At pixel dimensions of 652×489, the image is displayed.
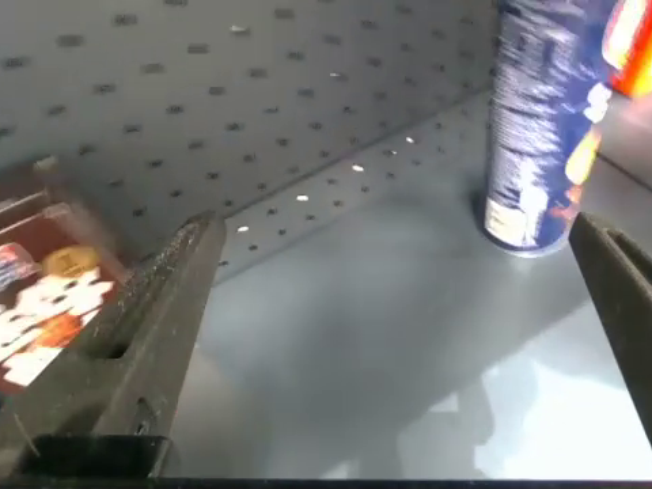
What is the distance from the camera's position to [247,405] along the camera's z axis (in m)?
0.281

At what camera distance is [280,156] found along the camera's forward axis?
0.298 m

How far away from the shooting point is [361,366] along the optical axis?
0.282 metres

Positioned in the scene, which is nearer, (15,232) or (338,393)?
(15,232)

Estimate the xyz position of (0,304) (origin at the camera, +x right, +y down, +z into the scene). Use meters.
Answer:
(-0.148, 0.028, 0.217)

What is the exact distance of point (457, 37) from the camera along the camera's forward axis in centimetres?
30.0

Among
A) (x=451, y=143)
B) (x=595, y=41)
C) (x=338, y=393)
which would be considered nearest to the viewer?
(x=595, y=41)

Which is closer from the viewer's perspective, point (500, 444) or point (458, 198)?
point (500, 444)

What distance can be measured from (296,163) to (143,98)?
10.5 centimetres

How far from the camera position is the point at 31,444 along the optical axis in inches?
2.61

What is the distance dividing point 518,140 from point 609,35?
0.203ft

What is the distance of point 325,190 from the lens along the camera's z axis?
33.6 cm

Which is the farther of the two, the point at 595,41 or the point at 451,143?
the point at 451,143

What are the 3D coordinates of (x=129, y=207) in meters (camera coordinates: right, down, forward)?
(-0.113, -0.022, 0.272)

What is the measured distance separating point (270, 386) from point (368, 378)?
0.062 meters

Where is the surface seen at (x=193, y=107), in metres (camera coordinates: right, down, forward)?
(-0.071, -0.074, 0.250)

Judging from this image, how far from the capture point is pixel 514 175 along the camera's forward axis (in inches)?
9.89

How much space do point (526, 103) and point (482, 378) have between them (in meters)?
0.157

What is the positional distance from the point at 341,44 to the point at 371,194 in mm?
126

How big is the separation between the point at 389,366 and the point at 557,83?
0.600ft

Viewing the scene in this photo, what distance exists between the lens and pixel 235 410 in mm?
280

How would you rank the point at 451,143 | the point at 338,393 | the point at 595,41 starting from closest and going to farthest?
the point at 595,41 < the point at 338,393 < the point at 451,143

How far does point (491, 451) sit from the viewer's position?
235 mm
